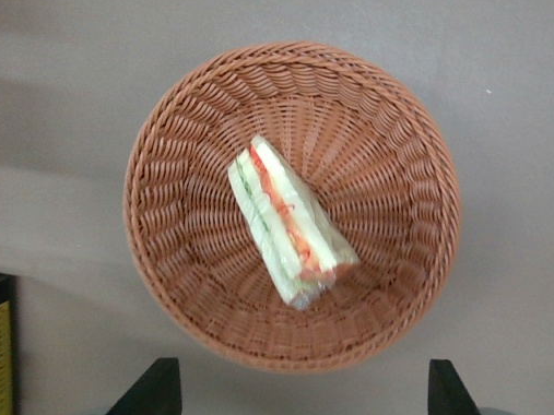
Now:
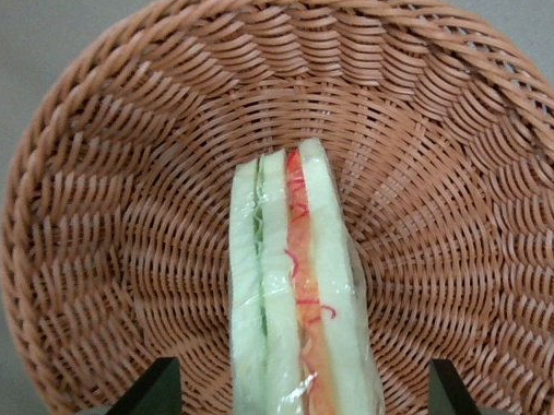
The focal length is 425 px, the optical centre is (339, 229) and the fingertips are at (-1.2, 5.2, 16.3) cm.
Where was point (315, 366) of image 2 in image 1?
[293, 231]
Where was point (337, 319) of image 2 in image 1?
[295, 208]
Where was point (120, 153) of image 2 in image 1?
[169, 190]
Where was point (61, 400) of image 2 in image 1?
[198, 329]
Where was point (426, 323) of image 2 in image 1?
[369, 206]
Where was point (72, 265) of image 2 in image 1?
[171, 260]
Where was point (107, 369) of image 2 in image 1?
[213, 309]
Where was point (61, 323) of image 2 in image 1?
[180, 291]
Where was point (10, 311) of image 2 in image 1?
[152, 291]
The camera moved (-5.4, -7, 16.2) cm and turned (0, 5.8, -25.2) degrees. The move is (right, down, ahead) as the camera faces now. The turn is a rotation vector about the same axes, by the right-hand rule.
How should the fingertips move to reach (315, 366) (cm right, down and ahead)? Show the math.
Same point in image 1: (293, 231)
Lens distortion: small
Without the rotation = (293, 231) rotated by (0, -5.8, 25.2) degrees = (254, 202)
Shift in y = 202 - 366 = -164 px
Pixels from centre = 202 - 229 = -27 px
Depth = (focal length * move down - pixels from centre * move ahead) / shift = (425 * (-7) - (-27) * 16.2) / (-164) = (-2975 - (-437.4)) / (-164) = -2537.6 / (-164) = 15.5 cm
Right of the camera = (x - centre x) * depth / focal length = (315 - 339) * 15.5 / 425 = -0.9 cm
Down from the camera = (y - centre y) * depth / focal length = (366 - 229) * 15.5 / 425 = 5.0 cm
From the fingertips = (right, down, depth) - fingertips = (-0.9, 5.0, 15.5) - (-1.2, 5.2, 16.3) = (0.3, -0.2, -0.8) cm
Between the fingers? yes
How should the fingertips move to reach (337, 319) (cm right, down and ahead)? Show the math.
Same point in image 1: (295, 208)
Lens distortion: small
Without the rotation = (295, 208) rotated by (0, -5.8, 25.2) degrees = (266, 181)
Shift in y = 181 - 319 = -138 px
Pixels from centre = 181 - 229 = -48 px
Depth = (focal length * move down - pixels from centre * move ahead) / shift = (425 * (-7) - (-48) * 16.2) / (-138) = (-2975 - (-777.6)) / (-138) = -2197.4 / (-138) = 15.9 cm
Right of the camera = (x - centre x) * depth / focal length = (337 - 339) * 15.9 / 425 = -0.1 cm
Down from the camera = (y - centre y) * depth / focal length = (319 - 229) * 15.9 / 425 = 3.4 cm
From the fingertips = (right, down, depth) - fingertips = (-0.1, 3.4, 15.9) - (-1.2, 5.2, 16.3) = (1.1, -1.8, -0.4) cm
Between the fingers? no
